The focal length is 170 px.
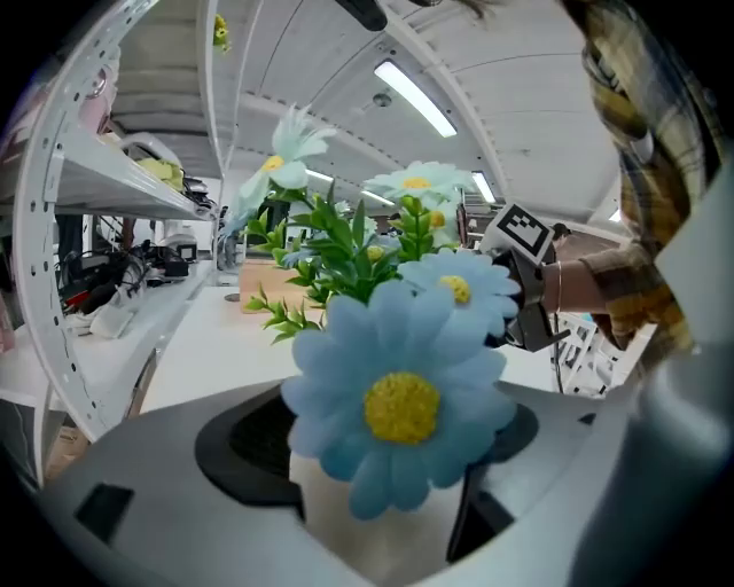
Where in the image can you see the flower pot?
(377, 539)

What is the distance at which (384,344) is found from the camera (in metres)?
0.075

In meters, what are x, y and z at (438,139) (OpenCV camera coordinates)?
(1.091, -2.413, 2.107)

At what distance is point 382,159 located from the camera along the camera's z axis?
2.952 m

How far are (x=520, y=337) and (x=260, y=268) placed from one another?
1.219 feet

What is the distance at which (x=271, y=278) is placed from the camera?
28.0 centimetres

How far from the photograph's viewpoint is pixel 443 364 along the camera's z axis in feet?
0.232

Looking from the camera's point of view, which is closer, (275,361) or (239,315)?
(275,361)

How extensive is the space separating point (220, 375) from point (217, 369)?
0.011m

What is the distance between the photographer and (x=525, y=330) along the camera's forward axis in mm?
138

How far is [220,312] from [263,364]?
17.2cm

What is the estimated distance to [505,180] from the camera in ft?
8.063

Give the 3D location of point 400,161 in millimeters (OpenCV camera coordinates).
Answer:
(645, -2705, 3063)

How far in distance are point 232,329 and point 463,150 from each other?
11.710 feet

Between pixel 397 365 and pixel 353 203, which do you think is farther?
pixel 353 203

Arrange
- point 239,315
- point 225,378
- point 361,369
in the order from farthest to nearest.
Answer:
point 239,315, point 225,378, point 361,369

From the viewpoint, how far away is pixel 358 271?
12.1 centimetres

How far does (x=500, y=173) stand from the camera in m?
2.239
